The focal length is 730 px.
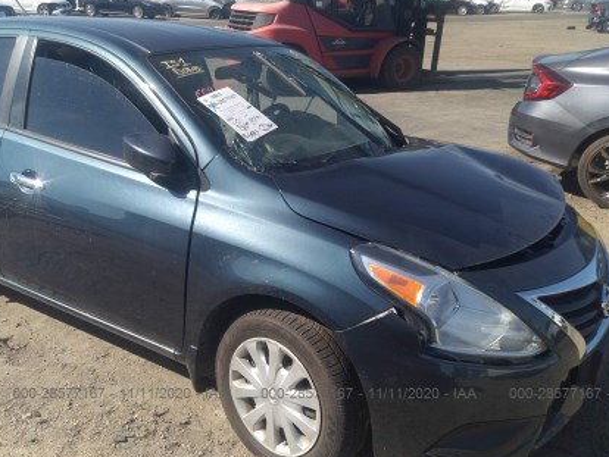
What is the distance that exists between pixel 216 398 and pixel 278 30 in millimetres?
9287

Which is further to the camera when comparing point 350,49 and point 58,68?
point 350,49

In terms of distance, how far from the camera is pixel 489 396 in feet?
8.25

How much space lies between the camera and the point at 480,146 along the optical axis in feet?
28.3

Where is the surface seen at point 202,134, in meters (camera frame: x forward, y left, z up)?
(3.04, 0.43, 0.39)

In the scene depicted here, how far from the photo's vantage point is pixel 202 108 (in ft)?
10.3

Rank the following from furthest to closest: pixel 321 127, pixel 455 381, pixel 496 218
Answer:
pixel 321 127 → pixel 496 218 → pixel 455 381

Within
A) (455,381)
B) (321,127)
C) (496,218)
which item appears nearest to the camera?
(455,381)

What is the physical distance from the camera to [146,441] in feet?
10.1

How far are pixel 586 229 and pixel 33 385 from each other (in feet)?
8.75

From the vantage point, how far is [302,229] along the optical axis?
2718 mm

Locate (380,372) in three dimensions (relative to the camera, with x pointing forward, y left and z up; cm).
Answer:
(254, -26, -49)

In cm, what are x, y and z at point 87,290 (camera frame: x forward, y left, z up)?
(331, 100, -28)

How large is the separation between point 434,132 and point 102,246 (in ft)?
23.3

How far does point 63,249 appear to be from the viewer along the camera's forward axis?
3321 mm

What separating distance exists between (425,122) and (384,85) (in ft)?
11.6

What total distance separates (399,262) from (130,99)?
1453 millimetres

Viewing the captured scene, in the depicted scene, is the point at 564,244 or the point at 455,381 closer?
the point at 455,381

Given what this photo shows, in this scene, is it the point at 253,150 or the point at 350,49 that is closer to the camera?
the point at 253,150

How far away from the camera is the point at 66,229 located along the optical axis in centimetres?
327

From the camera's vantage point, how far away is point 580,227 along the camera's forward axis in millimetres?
3362

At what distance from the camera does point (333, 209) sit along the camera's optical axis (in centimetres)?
279

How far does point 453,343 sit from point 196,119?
4.58 ft
